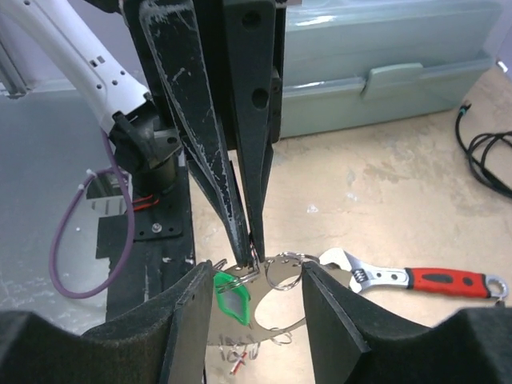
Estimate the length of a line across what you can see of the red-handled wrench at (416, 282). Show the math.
Real size ≈ 21.8 cm
Opposite edges: (341, 269), (504, 298)
Size in the image = √((504 − 341)² + (298 − 269)²) = 166 px
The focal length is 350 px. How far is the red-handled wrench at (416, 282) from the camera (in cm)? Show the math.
Depth = focal length × real size ÷ size in the image = 350 × 21.8 ÷ 166 = 46.0 cm
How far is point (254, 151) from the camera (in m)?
0.165
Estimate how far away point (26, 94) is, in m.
0.647
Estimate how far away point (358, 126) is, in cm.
63.6
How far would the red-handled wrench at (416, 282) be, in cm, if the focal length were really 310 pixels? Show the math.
Depth = focal length × real size ÷ size in the image = 310 × 21.8 ÷ 166 = 40.7 cm
